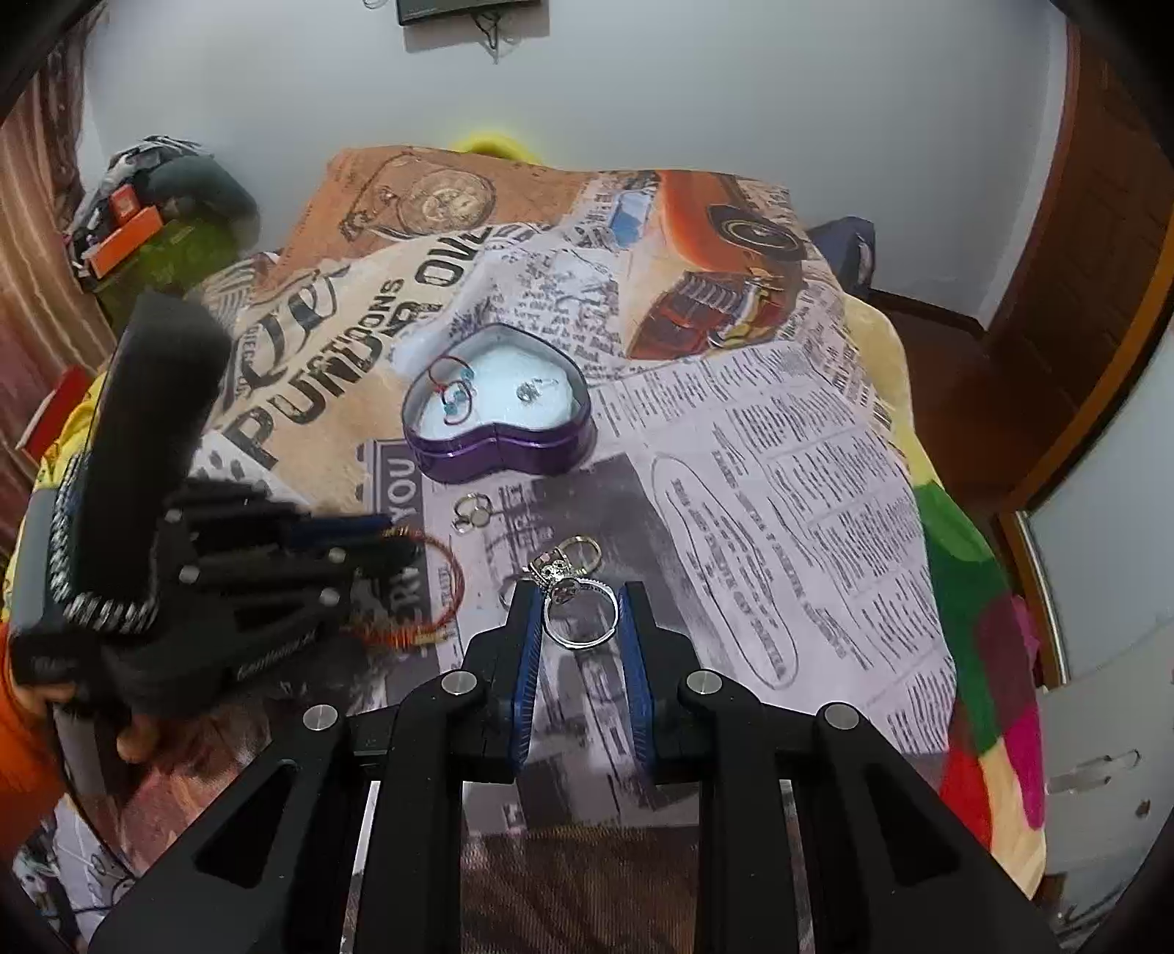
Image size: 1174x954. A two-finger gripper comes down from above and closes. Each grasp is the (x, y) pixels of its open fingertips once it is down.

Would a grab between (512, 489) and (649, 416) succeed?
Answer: No

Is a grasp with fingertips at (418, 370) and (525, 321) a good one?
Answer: No

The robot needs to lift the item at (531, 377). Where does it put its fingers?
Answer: [[467, 399], [602, 388]]

